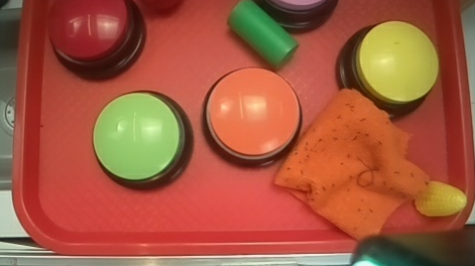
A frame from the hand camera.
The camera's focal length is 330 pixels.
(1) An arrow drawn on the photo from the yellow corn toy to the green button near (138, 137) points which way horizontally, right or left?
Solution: Left.
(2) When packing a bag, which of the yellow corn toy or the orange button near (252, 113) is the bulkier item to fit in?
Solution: The orange button.
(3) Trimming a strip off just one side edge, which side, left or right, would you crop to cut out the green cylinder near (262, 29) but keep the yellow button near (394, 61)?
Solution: Left.
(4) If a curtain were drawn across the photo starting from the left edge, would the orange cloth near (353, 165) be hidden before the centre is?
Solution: No.
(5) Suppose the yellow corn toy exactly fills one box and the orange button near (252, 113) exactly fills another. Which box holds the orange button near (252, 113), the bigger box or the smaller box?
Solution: The bigger box.
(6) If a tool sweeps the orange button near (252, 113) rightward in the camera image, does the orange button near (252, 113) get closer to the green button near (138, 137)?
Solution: No.
